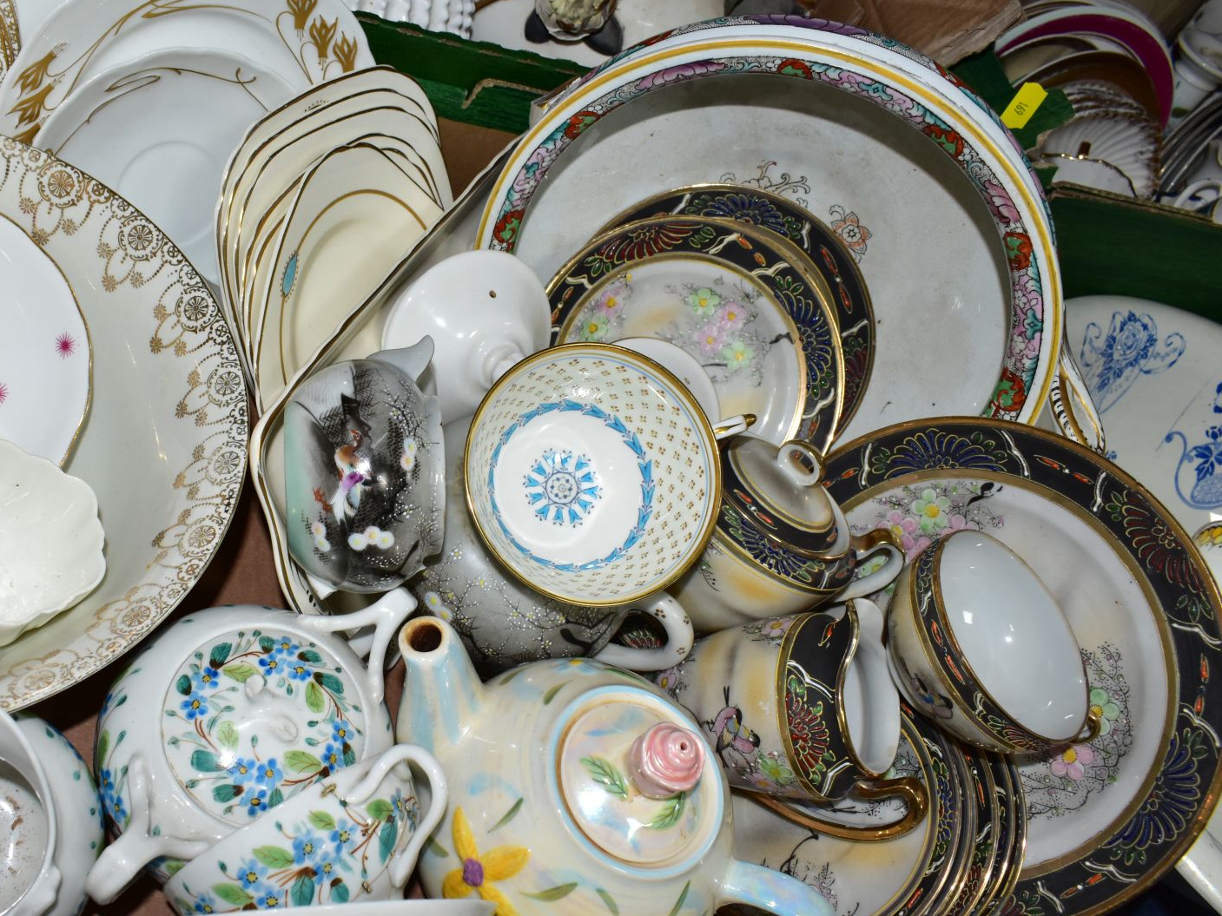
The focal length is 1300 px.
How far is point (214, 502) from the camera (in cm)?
53.1
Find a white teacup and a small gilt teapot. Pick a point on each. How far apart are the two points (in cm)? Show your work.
White teacup: pixel (322, 844), depth ≈ 46.3 cm
Small gilt teapot: pixel (591, 824), depth ≈ 48.3 cm
Difference in the image plane ≈ 9.8 cm
Depth difference = 48.3 − 46.3 = 2.0 cm
Straight-line distance = √(difference in the image plane² + depth difference²) = √(9.8² + 2.0²) = 10.0 cm
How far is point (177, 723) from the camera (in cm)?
49.0
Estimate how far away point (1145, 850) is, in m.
0.575
